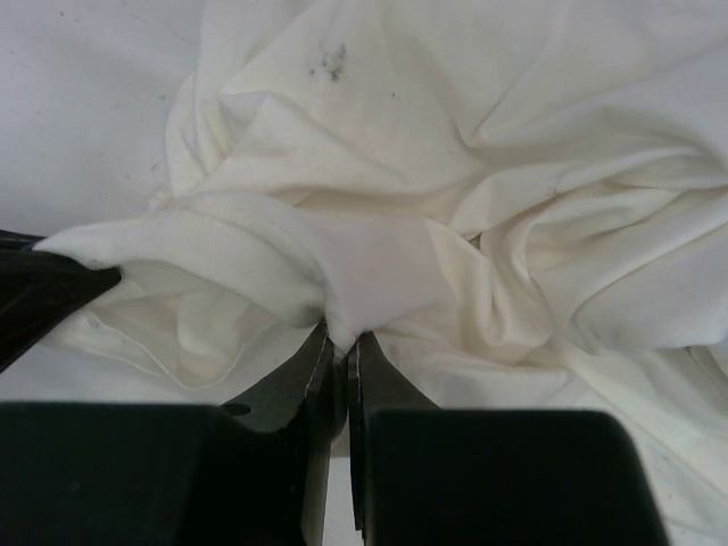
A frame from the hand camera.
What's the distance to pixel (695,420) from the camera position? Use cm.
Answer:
It's 22.6 centimeters away.
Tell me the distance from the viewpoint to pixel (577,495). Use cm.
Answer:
About 3.1 centimeters.
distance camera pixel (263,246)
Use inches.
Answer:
Depth: 6.4 inches.
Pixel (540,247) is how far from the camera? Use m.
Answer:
Pixel (540,247) sits about 0.187 meters away.
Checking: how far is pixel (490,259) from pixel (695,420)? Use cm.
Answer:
14.2 centimeters
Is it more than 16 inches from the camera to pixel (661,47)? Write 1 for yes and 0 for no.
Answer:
0
